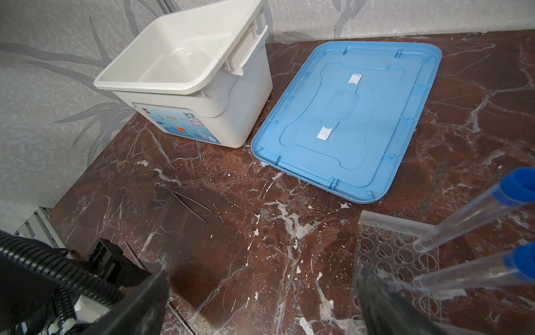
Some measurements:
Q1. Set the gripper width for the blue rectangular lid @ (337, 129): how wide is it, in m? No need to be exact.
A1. ~0.26 metres

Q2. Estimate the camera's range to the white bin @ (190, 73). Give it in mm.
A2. ~538 millimetres

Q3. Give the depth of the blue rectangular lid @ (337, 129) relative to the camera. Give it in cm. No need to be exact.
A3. ~34 centimetres

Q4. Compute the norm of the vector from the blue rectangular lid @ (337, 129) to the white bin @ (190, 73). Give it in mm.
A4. ~433 millimetres

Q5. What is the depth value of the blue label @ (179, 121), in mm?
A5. ~390 millimetres

